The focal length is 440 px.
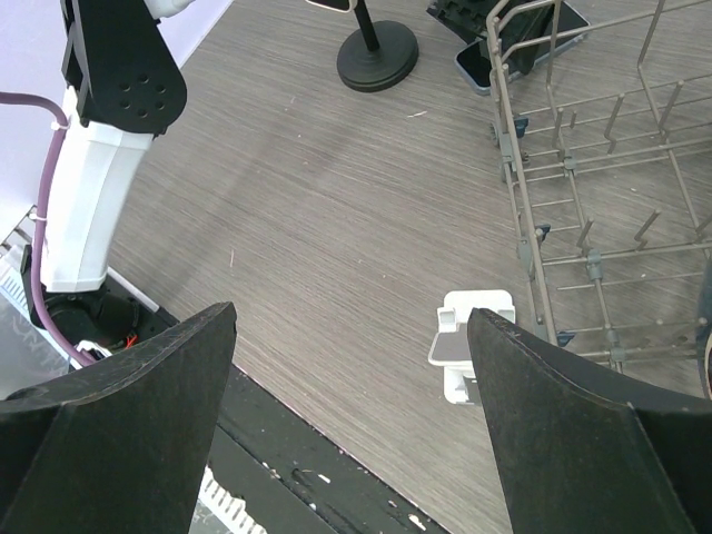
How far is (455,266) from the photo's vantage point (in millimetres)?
459

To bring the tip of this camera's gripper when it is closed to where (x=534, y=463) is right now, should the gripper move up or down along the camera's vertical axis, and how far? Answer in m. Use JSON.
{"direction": "down", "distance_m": 0.025}

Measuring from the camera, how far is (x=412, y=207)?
1.633 feet

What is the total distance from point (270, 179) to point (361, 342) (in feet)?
0.832

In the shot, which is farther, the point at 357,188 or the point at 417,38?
the point at 417,38

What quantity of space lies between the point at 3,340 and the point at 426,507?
61.1 cm

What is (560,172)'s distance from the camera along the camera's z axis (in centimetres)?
46.1

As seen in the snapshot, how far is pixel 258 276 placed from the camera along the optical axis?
52.6 cm

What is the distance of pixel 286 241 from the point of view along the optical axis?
53.2cm

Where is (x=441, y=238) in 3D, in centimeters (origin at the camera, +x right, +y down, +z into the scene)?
(9.1, -3.0, 47.4)

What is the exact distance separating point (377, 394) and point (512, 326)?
13.20 inches

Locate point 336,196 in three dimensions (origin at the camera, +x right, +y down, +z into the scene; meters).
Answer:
(-0.026, -0.086, 0.534)

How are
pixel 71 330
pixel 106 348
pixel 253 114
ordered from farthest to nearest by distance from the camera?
pixel 253 114 > pixel 106 348 > pixel 71 330

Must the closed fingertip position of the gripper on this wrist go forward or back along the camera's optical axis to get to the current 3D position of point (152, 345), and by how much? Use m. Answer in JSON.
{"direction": "back", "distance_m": 0.044}

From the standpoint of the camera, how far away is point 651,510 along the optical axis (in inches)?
2.42

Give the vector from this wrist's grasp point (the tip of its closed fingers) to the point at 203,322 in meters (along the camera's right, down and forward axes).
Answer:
(-0.042, -0.002, -0.024)

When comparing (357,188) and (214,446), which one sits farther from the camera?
(357,188)

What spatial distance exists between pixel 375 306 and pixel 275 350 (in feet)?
0.404

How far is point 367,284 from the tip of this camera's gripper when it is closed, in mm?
332

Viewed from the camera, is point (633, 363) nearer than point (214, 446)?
Yes

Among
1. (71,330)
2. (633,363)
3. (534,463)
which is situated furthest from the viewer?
(71,330)

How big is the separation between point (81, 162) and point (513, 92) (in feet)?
1.495

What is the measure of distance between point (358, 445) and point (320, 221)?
0.255m

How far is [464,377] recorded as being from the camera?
1.255 ft

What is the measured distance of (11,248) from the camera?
26.60 inches

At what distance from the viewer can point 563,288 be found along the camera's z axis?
0.416 meters

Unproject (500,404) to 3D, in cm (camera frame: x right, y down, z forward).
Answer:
(3.9, 3.7, 11.8)
